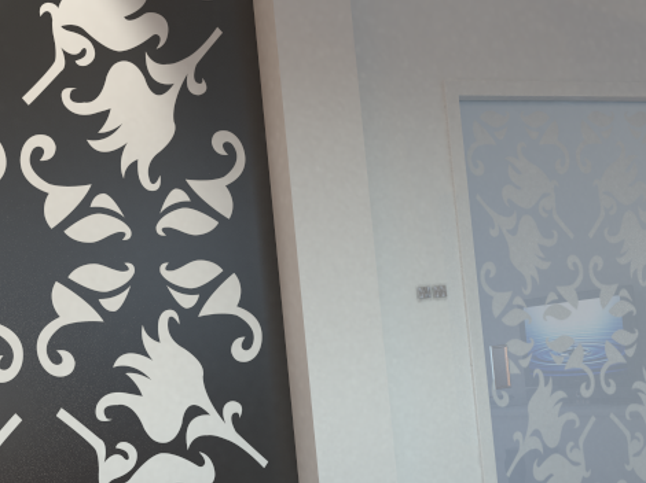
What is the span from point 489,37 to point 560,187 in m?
0.88

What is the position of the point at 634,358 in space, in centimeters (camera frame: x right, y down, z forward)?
(167, 64, 666)

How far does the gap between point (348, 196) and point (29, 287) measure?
1.51 meters

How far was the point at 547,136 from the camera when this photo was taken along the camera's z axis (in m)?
6.57

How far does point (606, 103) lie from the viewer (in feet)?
22.3

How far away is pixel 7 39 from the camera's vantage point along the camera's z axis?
16.9 ft

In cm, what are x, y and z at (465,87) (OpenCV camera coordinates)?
(70, -77, 622)

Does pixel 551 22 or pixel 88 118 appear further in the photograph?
pixel 551 22

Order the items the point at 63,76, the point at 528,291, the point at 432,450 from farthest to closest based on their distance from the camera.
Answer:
the point at 528,291
the point at 432,450
the point at 63,76

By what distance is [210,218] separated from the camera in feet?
18.0

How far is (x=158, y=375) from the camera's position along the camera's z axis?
17.3 feet

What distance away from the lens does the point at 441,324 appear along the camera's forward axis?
19.7 feet

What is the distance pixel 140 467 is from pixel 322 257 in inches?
48.8

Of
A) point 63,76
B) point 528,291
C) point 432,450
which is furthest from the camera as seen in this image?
point 528,291

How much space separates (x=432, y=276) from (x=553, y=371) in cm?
91

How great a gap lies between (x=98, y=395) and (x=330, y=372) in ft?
3.43

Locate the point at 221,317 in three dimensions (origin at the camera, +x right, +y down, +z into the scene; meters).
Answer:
(-0.45, 0.34, 5.45)

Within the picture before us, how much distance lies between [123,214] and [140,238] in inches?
5.1

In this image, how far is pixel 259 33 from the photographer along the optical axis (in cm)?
570

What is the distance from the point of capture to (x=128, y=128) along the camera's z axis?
17.6 ft

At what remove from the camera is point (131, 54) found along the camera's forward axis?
5.41m

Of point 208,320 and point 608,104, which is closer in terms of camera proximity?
point 208,320

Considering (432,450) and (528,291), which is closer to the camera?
(432,450)
